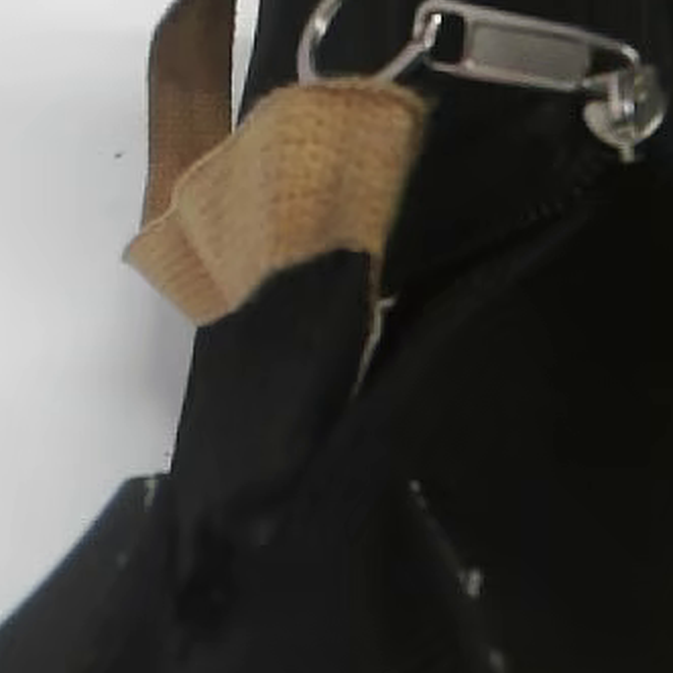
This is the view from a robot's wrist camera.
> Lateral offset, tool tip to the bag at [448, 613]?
right 1.4 cm
